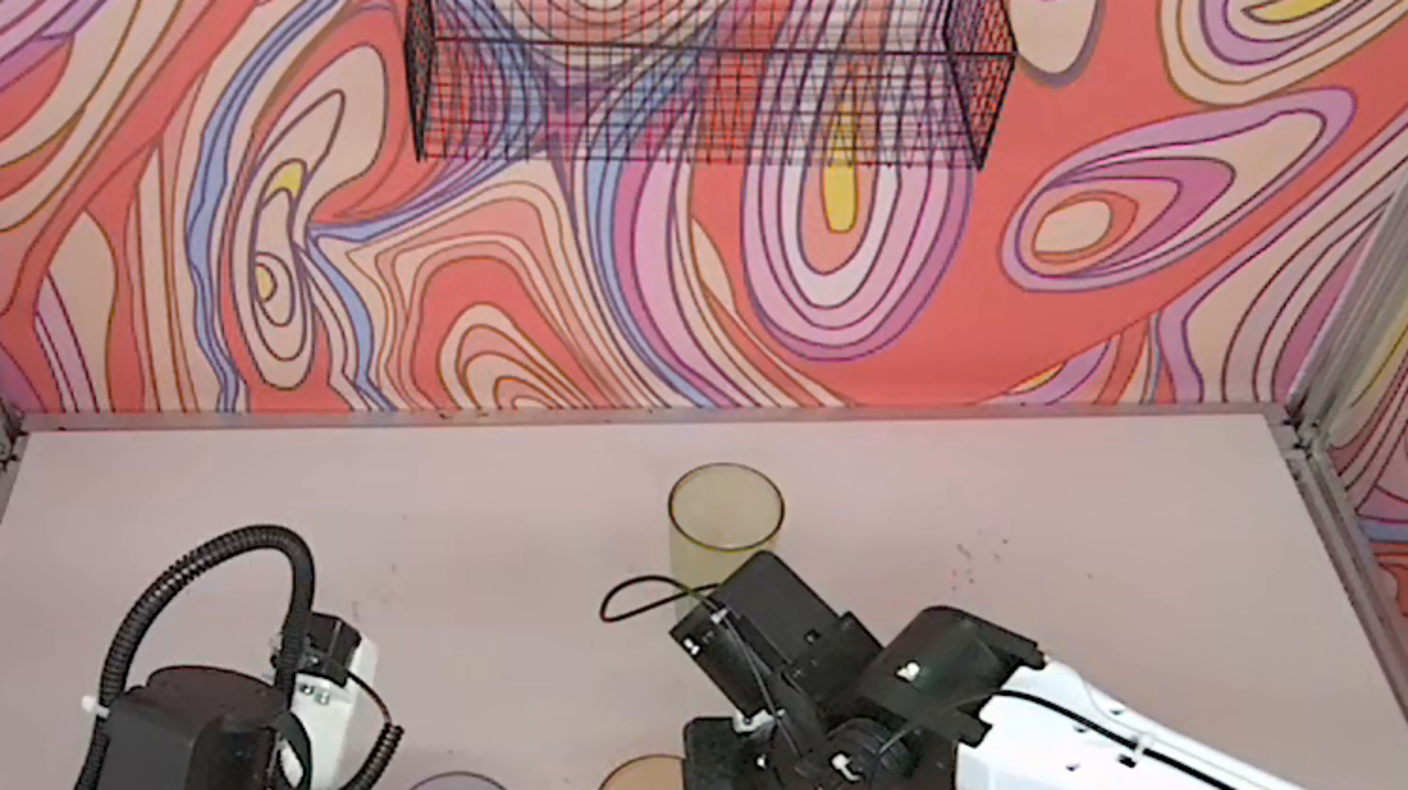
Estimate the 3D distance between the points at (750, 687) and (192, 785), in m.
0.26
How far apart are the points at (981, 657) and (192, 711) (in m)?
0.33
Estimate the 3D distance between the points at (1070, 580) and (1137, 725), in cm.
60.6
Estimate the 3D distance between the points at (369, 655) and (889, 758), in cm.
25.9
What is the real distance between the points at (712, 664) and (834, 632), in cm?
6.1
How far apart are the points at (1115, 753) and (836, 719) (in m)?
0.12
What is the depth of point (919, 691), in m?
0.58
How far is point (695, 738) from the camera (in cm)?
73.6
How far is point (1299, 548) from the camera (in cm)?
115.4
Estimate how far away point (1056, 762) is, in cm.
53.5
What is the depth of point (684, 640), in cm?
66.4
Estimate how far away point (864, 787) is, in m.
0.59
